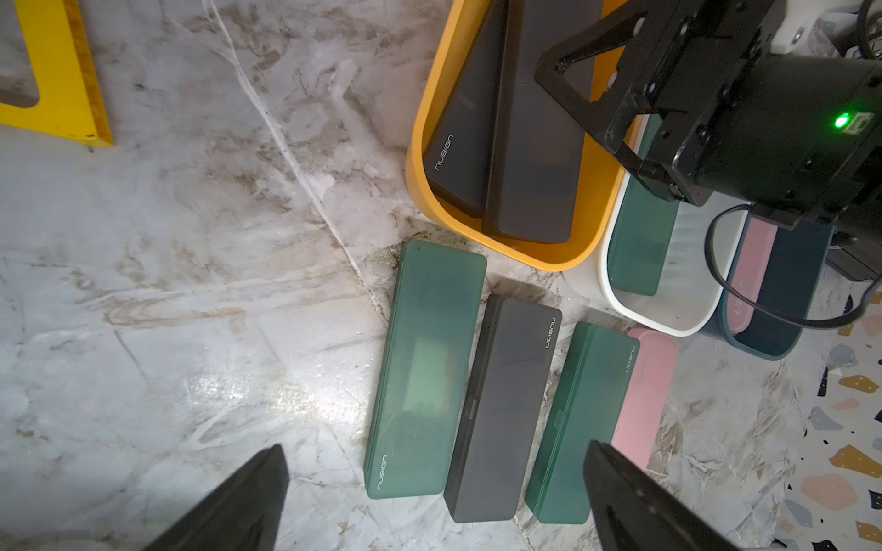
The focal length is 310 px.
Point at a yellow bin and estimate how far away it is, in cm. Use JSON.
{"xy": [442, 211], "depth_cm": 19.5}
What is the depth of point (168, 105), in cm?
19.4
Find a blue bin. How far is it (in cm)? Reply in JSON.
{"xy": [770, 337], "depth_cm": 37.3}
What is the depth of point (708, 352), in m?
0.412
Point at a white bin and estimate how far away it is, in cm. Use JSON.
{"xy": [681, 306], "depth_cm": 31.4}
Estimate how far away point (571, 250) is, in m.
0.243
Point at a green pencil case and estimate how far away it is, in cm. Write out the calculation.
Location: (439, 283)
Opposite edges: (401, 496), (446, 247)
Apparent span = sqrt((446 - 401)^2 + (496 - 247)^2) = 253 px
Actual span ≈ 19.2 cm
Depth = focal length * actual span / apparent span = 310 * 19.2 / 253 = 23.5 cm
